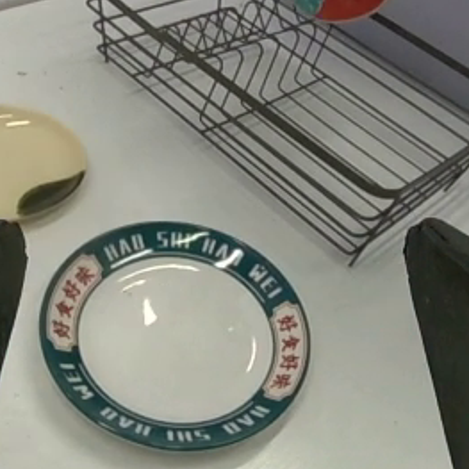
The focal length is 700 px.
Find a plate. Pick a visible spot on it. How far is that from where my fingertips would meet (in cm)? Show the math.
Where the fingertips would meet: at (214, 229), depth ≈ 14.9 cm
Plate: at (172, 329), depth ≈ 53.3 cm
Forward = object depth − fingertip depth = 53.3 − 14.9 = 38.4 cm
Right of the fingertips ≈ -4.8 cm
Down from the fingertips ≈ 11.8 cm
Total distance = √(forward² + right² + down²) = √(38.4² + (-4.8)² + 11.8²) = 40.5 cm
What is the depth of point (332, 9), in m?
0.714
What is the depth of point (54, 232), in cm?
57.9
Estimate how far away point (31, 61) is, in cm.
75.4
